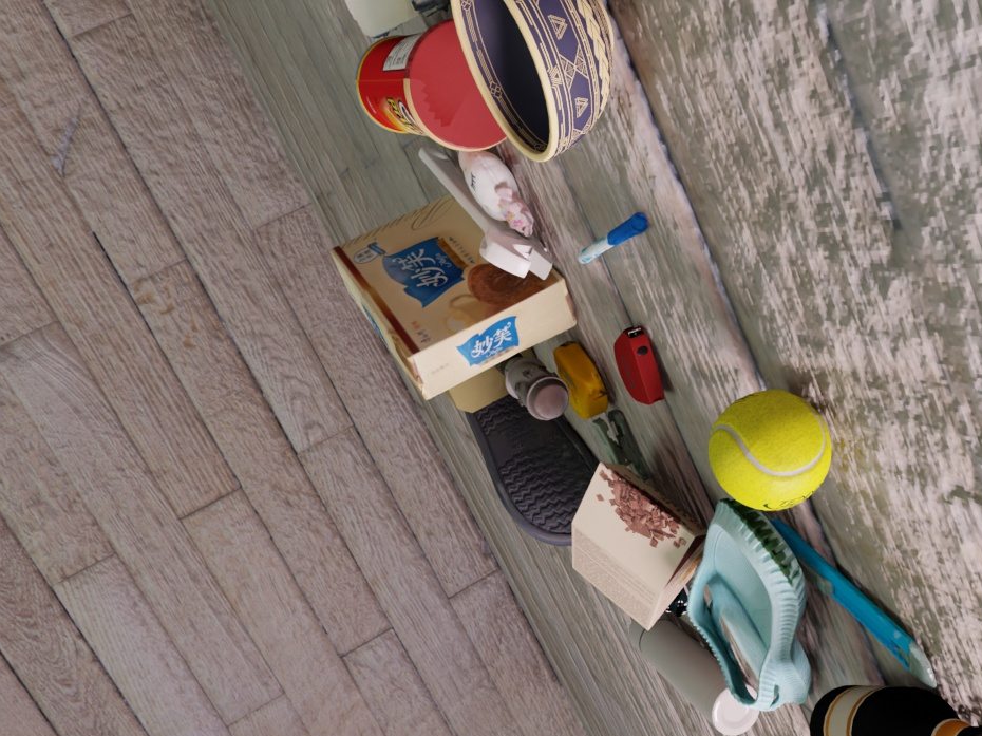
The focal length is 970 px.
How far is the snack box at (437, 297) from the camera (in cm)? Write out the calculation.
Opposite edges: (390, 354), (556, 270)
True size across the line of sight: about 17.1 cm
Size in the image = sqrt((556 - 390)^2 + (354 - 270)^2) = 186 px
Distance = focal length * true size / size in the image = 970 * 17.1 / 186 = 89.2 cm
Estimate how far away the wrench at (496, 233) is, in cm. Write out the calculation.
Opposite edges: (418, 151), (548, 276)
True size across the line of sight: about 16.5 cm
Size in the image = sqrt((548 - 418)^2 + (276 - 151)^2) = 180 px
Distance = focal length * true size / size in the image = 970 * 16.5 / 180 = 88.9 cm
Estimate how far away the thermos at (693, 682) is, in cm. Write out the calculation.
Opposite edges: (634, 623), (745, 733)
True size across the line of sight: about 16.6 cm
Size in the image = sqrt((745 - 634)^2 + (733 - 623)^2) = 156 px
Distance = focal length * true size / size in the image = 970 * 16.6 / 156 = 103.2 cm
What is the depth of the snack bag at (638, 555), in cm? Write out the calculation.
Opposite edges: (583, 495), (690, 581)
True size across the line of sight: about 11.9 cm
Size in the image = sqrt((690 - 583)^2 + (581 - 495)^2) = 137 px
Distance = focal length * true size / size in the image = 970 * 11.9 / 137 = 84.3 cm
